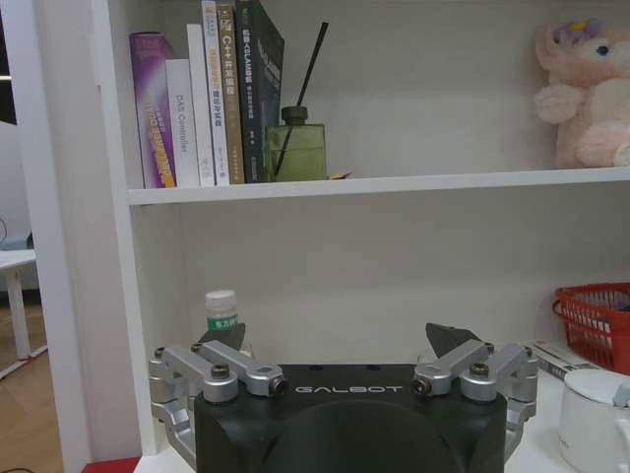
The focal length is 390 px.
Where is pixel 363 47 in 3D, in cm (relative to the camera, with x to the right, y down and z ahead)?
(8.8, -35.5, 70.6)

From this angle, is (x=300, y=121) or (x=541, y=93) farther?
(x=541, y=93)

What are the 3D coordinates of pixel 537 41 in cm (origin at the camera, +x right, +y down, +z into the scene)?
(41.1, -37.0, 71.1)

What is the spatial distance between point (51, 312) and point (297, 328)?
45.4cm

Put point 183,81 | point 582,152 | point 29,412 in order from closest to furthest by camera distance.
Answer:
point 183,81
point 582,152
point 29,412

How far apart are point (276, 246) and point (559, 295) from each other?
560 millimetres

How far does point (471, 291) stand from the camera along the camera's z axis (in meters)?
0.779

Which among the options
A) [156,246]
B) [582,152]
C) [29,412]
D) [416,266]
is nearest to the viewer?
[156,246]

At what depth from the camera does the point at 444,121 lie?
28.96 inches

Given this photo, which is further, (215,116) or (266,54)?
(266,54)

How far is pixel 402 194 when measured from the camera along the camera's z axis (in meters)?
0.734

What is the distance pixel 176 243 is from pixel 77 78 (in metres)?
0.342

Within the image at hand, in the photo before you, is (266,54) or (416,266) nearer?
(266,54)

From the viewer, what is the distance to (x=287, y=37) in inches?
27.25

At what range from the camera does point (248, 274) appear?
737 millimetres

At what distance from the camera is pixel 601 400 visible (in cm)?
41.4

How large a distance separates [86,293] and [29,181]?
0.217m

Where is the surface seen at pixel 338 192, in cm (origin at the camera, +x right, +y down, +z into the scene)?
(2.7, -6.0, 47.4)

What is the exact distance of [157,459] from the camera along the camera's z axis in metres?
0.498

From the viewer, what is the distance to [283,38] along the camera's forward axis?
0.691 meters

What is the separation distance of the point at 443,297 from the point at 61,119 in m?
0.784

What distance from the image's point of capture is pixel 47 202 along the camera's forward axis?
69.0cm

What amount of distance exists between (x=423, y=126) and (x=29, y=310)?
451.3 cm
